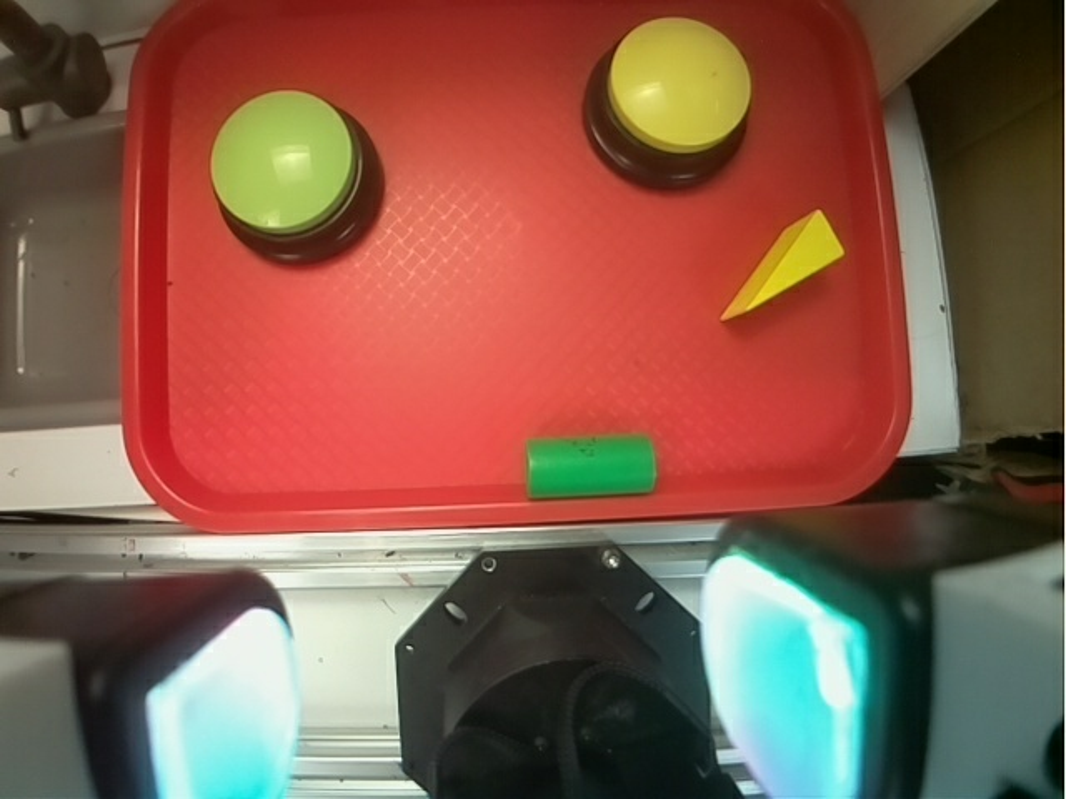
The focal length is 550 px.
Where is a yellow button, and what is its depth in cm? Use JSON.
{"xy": [675, 94], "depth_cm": 26.4}
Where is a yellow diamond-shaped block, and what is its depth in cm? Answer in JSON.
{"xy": [783, 267], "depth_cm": 27.1}
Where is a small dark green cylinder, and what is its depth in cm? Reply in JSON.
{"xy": [590, 465], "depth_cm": 26.3}
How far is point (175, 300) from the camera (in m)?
0.285
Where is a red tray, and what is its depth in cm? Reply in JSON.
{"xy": [468, 333], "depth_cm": 28.9}
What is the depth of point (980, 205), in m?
0.284
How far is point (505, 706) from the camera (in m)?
0.190
